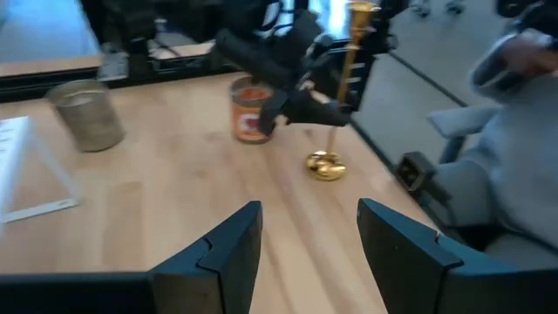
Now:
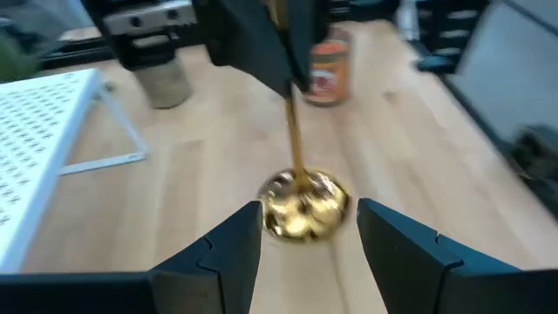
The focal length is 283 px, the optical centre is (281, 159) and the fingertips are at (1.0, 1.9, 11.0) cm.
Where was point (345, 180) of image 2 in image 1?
[280, 205]
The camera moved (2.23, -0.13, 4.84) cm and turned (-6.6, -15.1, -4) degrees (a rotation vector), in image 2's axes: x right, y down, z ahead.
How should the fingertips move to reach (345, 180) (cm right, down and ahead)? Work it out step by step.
Same point in image 1: (280, 205)
Lens distortion: small
Without the rotation = (280, 205) rotated by (6.6, 15.1, 4) degrees = (354, 175)
Shift in x = 354 − 345 = 9 px, too small to triangulate
Estimated depth ≈ 34.7 cm
Right of the camera = (x − centre x) × depth / focal length = (345 − 281) × 34.7 / 283 = 7.8 cm
Down from the camera = (y − centre y) × depth / focal length = (180 − 159) × 34.7 / 283 = 2.6 cm
From the fingertips = (right, down, depth) − fingertips = (7.8, 2.6, 34.7) − (1.0, 1.9, 11.0) = (6.8, 0.7, 23.7) cm
Is that point where the fingertips would close? no
